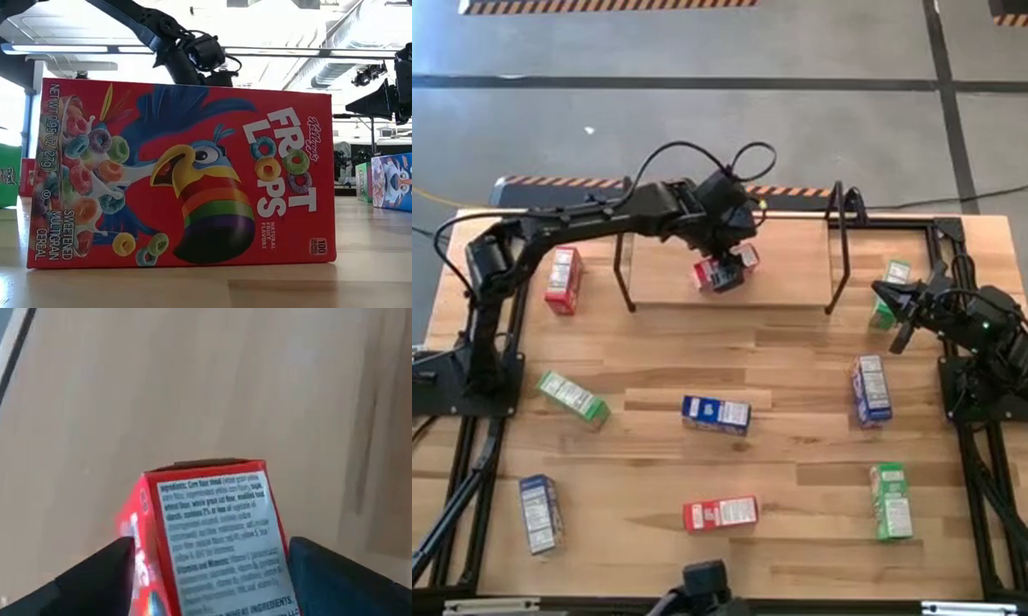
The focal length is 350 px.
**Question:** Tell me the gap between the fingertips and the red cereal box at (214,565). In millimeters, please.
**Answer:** approximately 11 millimetres

